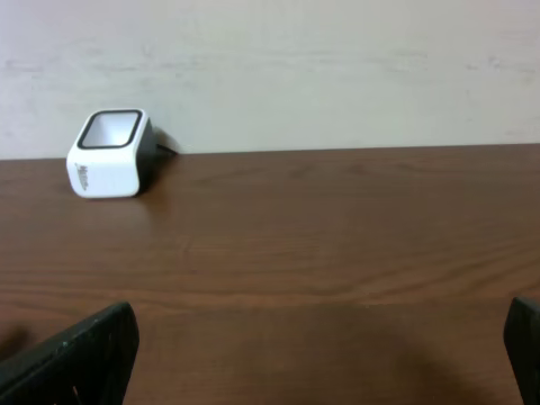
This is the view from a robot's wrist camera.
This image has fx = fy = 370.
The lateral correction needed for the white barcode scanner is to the left.
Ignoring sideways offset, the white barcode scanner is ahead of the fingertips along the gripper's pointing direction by 14.2 inches.
